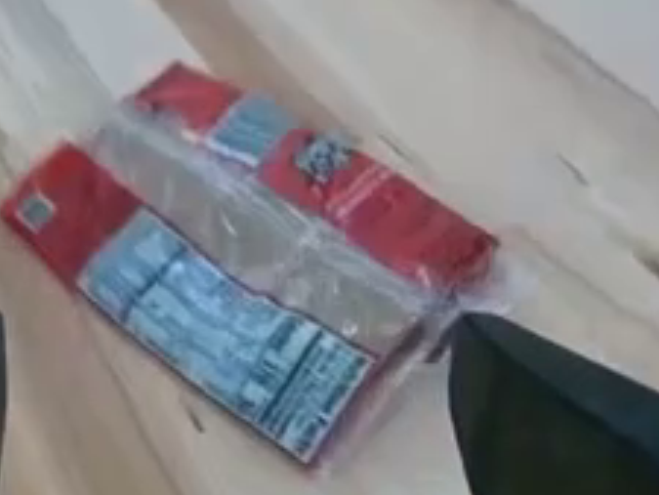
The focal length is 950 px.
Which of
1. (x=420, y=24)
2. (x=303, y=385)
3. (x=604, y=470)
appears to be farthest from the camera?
(x=420, y=24)

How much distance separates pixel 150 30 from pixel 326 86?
0.290 feet

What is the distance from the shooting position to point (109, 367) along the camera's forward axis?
12.59 inches

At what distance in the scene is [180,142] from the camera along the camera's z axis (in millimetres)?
363

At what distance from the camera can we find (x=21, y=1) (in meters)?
0.437

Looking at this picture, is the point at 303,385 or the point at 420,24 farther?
the point at 420,24

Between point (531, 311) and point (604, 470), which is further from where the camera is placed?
point (531, 311)

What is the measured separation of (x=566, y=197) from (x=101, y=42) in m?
0.209

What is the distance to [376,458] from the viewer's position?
0.989 feet

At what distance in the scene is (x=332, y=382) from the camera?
294 mm

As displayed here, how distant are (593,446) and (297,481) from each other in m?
0.222

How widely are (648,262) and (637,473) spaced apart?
0.905 ft

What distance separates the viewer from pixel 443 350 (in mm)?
310

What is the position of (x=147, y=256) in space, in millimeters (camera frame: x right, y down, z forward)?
(-64, 3, 325)

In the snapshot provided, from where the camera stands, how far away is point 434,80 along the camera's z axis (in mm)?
397

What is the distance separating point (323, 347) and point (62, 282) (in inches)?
4.08

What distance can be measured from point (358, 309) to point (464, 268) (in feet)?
0.127

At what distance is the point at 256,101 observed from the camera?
373 mm

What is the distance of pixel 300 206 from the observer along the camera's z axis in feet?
1.092

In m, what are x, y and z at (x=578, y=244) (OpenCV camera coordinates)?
(0.083, -0.002, 0.348)

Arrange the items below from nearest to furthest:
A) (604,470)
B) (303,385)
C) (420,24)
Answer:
(604,470) → (303,385) → (420,24)

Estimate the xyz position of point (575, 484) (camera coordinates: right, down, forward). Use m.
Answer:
(0.020, 0.020, 0.088)
